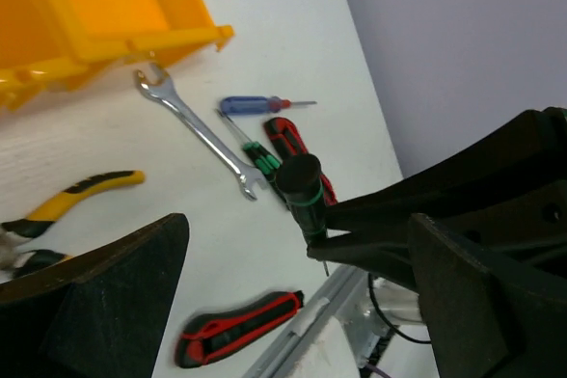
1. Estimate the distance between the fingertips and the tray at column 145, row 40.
167 millimeters
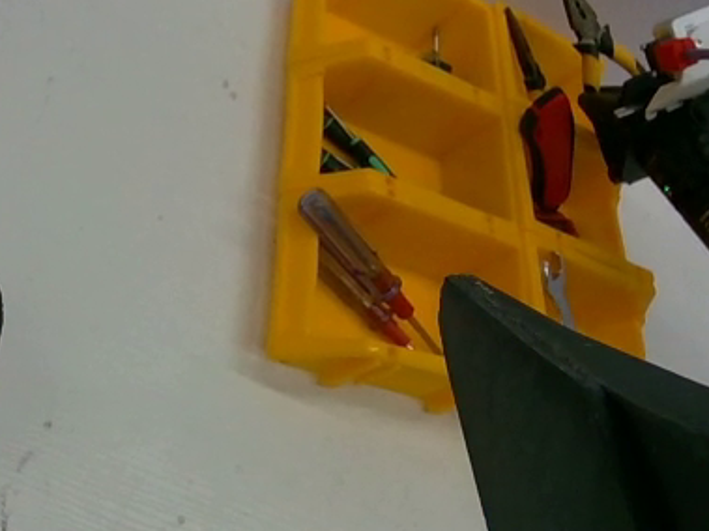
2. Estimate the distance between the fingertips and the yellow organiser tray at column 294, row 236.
334 millimeters
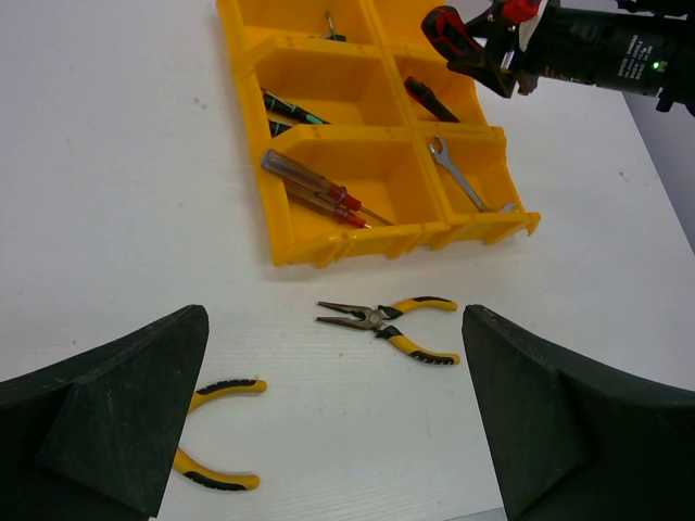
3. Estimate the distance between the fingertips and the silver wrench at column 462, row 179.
394 millimeters
